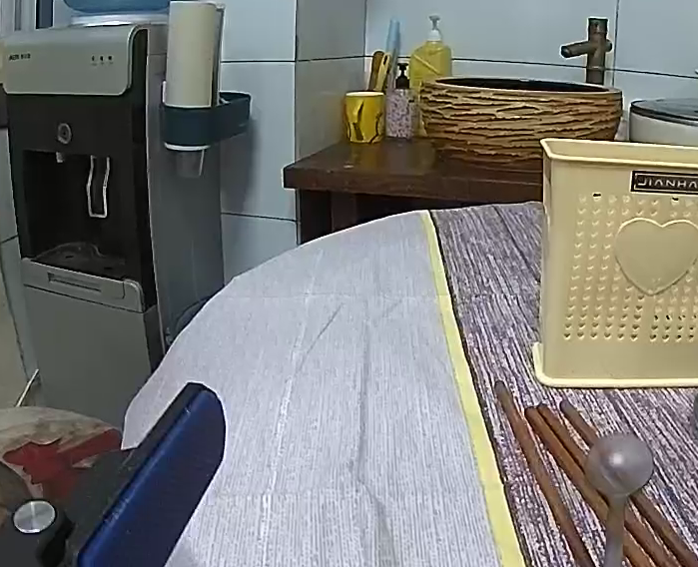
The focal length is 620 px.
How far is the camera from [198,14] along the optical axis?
33.67 inches

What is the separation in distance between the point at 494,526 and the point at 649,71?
124.9 cm

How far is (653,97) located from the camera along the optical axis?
121.3cm

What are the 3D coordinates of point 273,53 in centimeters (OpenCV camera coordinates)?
(-14.8, -40.9, 105.6)

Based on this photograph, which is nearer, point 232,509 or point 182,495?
point 182,495

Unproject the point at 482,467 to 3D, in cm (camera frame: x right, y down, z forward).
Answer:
(6.8, 9.9, 31.3)

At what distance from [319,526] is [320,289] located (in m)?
0.290

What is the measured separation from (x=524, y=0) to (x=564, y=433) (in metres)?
1.183

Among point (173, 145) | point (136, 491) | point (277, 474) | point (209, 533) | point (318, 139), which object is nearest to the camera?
point (136, 491)

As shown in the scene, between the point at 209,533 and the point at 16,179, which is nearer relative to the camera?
the point at 209,533

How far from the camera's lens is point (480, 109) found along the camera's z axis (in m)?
0.955

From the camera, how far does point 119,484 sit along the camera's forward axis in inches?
3.33

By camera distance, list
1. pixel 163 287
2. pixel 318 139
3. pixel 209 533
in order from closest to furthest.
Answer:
pixel 209 533
pixel 163 287
pixel 318 139

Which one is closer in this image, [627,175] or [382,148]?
[627,175]

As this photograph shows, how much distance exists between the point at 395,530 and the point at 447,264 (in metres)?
0.348

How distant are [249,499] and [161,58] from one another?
2.595 feet

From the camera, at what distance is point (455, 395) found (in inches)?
15.06

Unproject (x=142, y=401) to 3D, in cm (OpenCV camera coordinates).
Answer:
(-14.1, 8.1, 39.5)

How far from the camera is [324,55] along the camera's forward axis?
3.804 ft

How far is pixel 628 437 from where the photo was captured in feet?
0.944

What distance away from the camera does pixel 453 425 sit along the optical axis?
352mm

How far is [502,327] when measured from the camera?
46.4 cm

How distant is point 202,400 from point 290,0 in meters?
1.044
